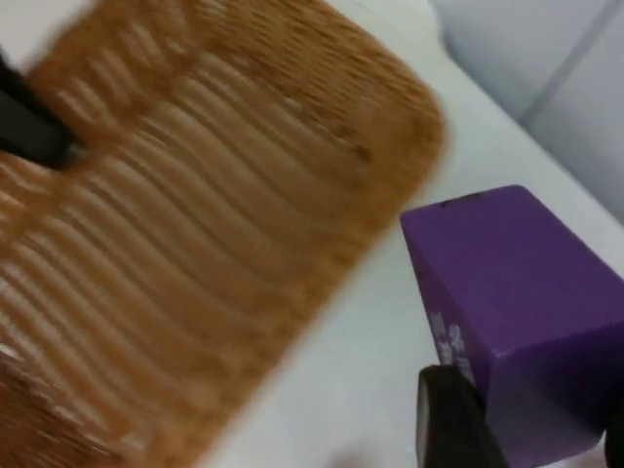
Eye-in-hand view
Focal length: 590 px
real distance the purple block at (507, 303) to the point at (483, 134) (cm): 46
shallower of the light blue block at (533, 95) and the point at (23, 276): Light blue block not found.
